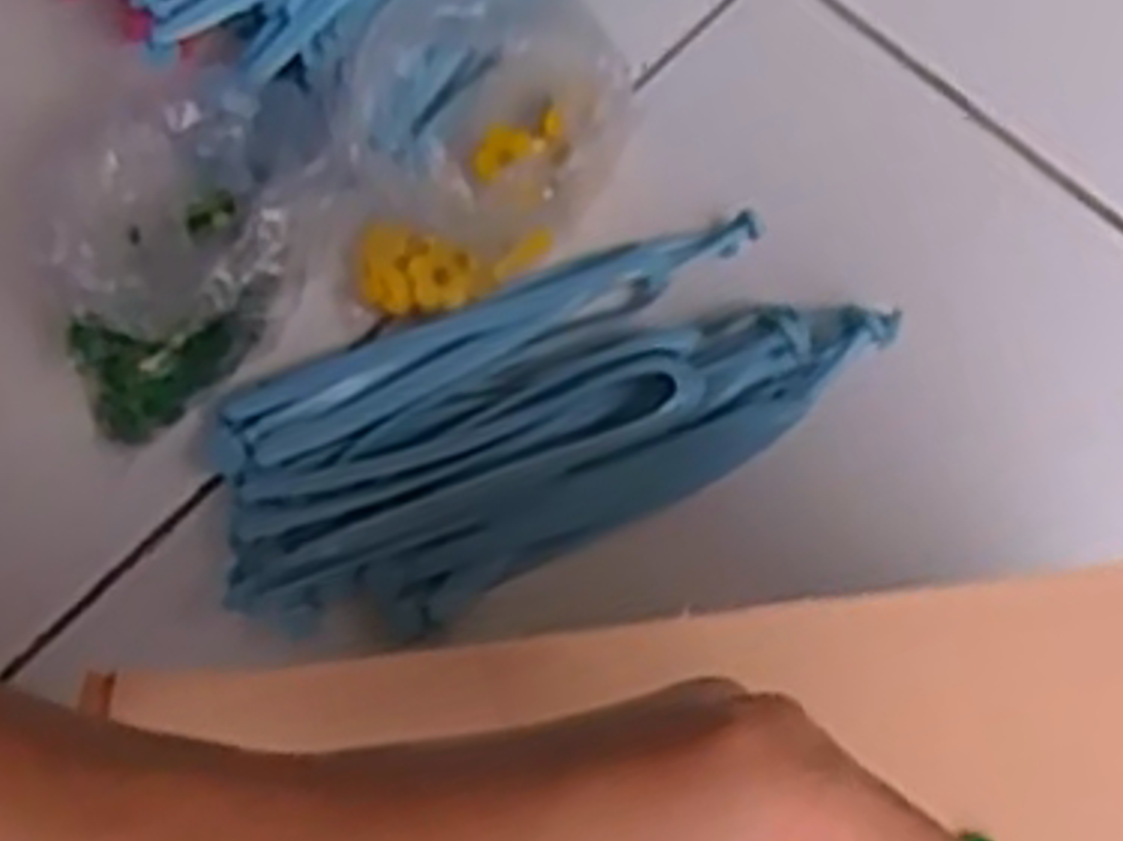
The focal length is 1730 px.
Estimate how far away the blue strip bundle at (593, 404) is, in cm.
59.5
